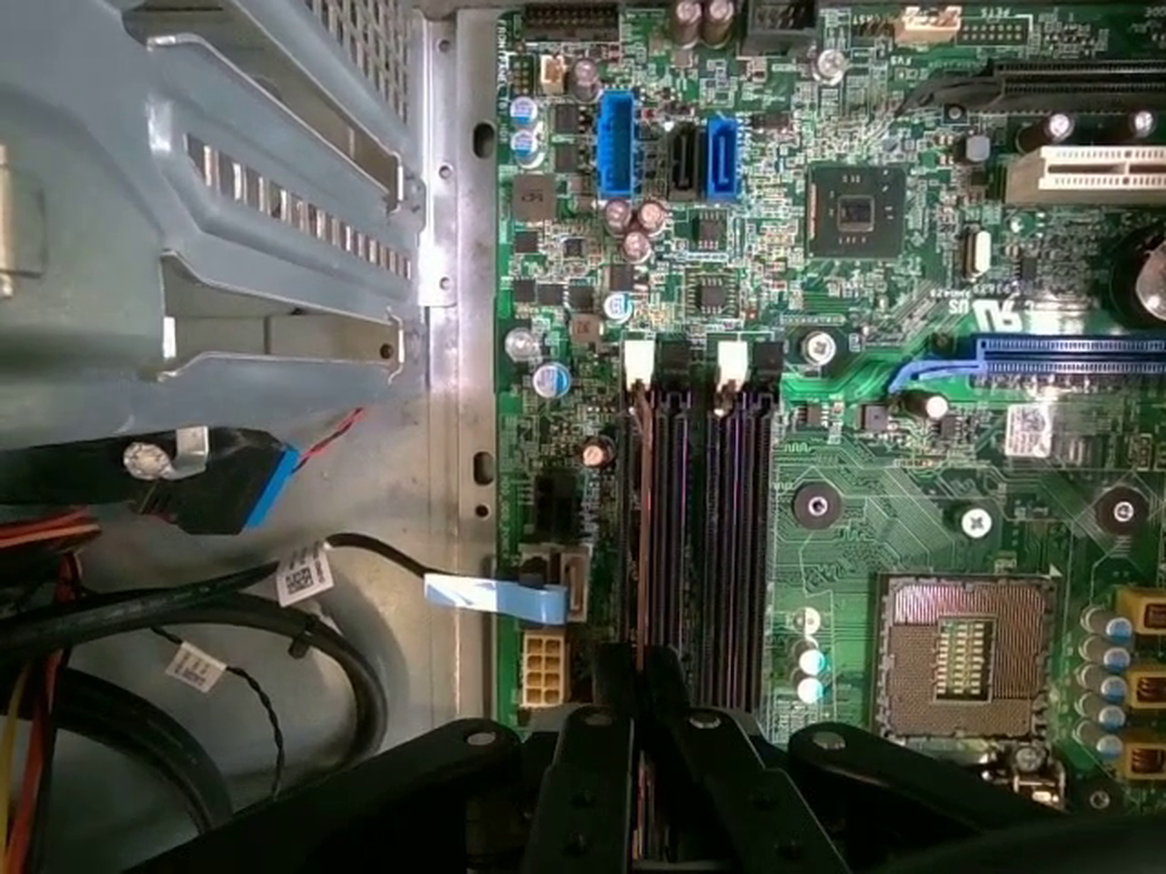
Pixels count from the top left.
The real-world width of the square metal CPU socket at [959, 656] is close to 4.3 cm.
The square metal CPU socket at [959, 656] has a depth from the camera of 18.3 cm.
